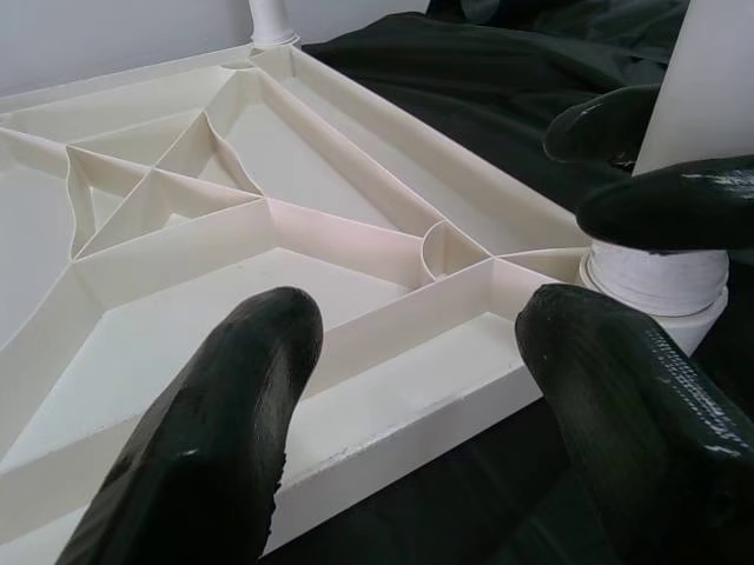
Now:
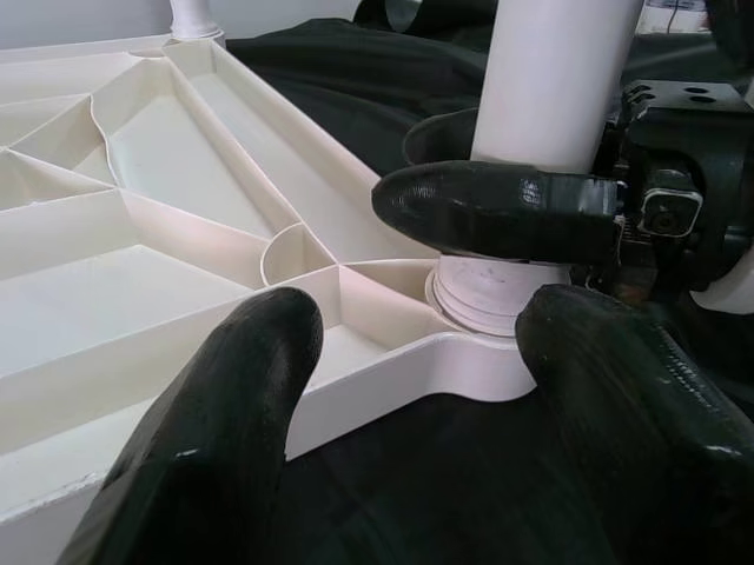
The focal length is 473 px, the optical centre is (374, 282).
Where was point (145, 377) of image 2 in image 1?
[336, 369]
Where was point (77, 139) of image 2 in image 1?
[197, 152]
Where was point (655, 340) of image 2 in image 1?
on the gripper
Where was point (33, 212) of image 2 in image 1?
[197, 224]
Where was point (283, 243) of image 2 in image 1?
[431, 240]
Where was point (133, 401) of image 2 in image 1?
[324, 392]
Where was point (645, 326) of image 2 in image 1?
on the gripper
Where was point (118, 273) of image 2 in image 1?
[269, 276]
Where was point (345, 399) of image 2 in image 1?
[530, 382]
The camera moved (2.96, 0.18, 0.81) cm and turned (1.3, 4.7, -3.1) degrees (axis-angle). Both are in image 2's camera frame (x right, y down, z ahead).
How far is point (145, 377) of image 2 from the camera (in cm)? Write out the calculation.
In image 1: (336, 369)
Lens distortion: small
Corrected for the turn = (336, 369) rotated by (-1.3, -4.7, 3.1) degrees = (291, 378)
Disparity in x = 291 - 145 = 146 px
Pixels from centre = 291 - 374 = -83 px
Depth = (focal length * move right - pixels from centre * move ahead) / disparity = (473 * 2.96 - (-83) * 0.81) / 146 = (1400.08 - (-67.23)) / 146 = 1467.31 / 146 = 10.1 cm
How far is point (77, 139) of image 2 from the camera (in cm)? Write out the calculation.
In image 1: (197, 152)
Lens distortion: small
Corrected for the turn = (197, 152) rotated by (-1.3, -4.7, 3.1) degrees = (160, 149)
Disparity in x = 160 - 77 = 83 px
Pixels from centre = 160 - 374 = -214 px
Depth = (focal length * move right - pixels from centre * move ahead) / disparity = (473 * 2.96 - (-214) * 0.81) / 83 = (1400.08 - (-173.34)) / 83 = 1573.42 / 83 = 19.0 cm
